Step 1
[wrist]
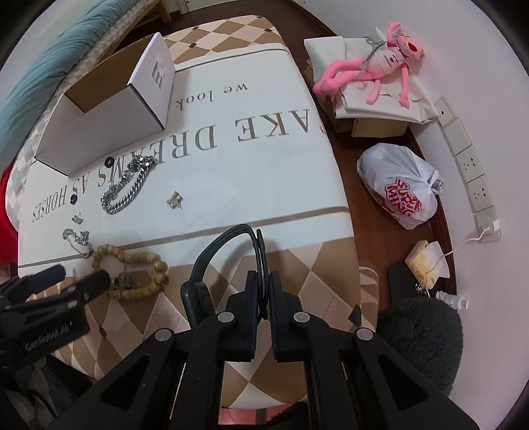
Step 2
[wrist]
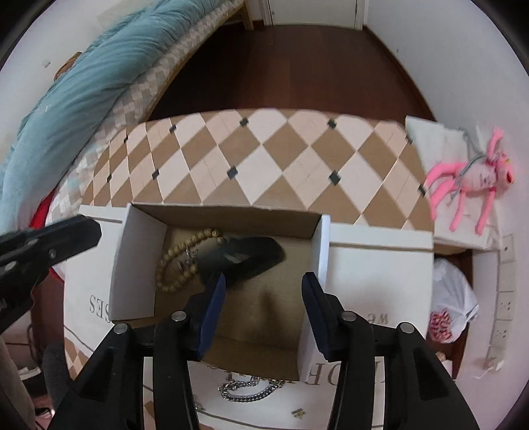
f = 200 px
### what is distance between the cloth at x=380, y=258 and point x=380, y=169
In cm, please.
10.8 centimetres

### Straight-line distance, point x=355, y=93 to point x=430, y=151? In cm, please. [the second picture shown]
57.7 centimetres

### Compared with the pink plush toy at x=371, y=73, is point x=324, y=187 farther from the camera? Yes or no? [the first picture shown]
no

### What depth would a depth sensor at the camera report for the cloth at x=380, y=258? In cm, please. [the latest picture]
18.5 centimetres

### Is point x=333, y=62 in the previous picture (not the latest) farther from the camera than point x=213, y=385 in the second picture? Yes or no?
yes

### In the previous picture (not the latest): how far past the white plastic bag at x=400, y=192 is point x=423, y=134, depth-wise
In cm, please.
6.5 centimetres

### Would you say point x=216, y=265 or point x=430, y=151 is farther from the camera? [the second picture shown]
point x=430, y=151

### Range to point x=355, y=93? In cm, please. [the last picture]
80.8 centimetres

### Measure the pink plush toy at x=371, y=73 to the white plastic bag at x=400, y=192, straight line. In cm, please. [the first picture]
41.5 centimetres

